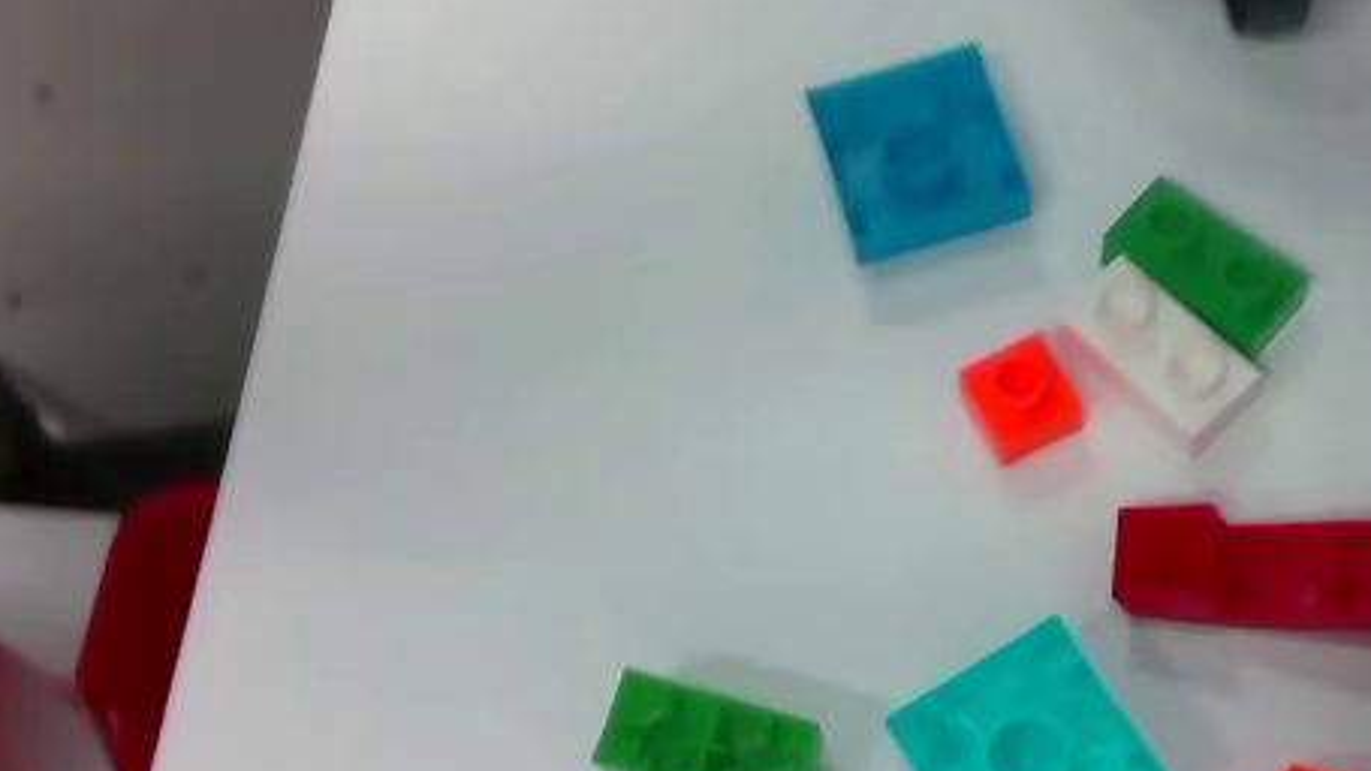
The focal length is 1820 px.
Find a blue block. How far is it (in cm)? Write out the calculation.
Position in the image: (920, 149)
Edge pixels: (834, 181), (1010, 126)
Size in pixels = √((1010 − 834)² + (181 − 126)²) = 184 px
True size ≈ 3.1 cm
Depth = focal length × true size / size in pixels = 1820 × 3.1 / 184 = 30.7 cm
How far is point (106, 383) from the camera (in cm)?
102.8
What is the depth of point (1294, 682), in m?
0.279
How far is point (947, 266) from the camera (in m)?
0.311
